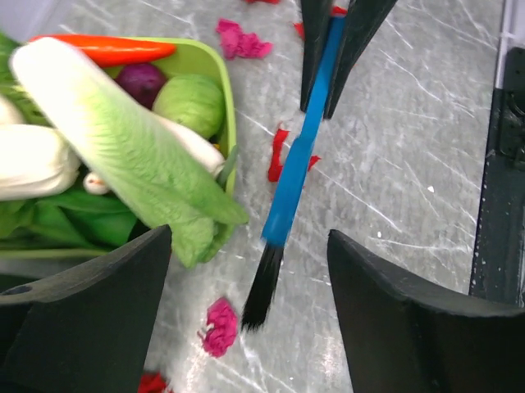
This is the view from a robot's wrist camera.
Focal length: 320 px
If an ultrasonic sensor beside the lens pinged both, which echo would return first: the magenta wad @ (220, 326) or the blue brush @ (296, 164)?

the blue brush

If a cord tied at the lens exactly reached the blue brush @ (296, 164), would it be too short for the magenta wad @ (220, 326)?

yes

